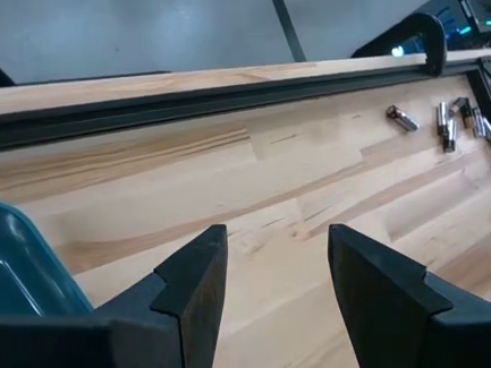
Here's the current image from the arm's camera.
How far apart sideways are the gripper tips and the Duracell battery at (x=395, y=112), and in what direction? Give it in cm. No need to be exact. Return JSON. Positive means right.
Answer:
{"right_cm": 18}
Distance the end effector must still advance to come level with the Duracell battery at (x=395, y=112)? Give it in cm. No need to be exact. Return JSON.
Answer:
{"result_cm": 38}
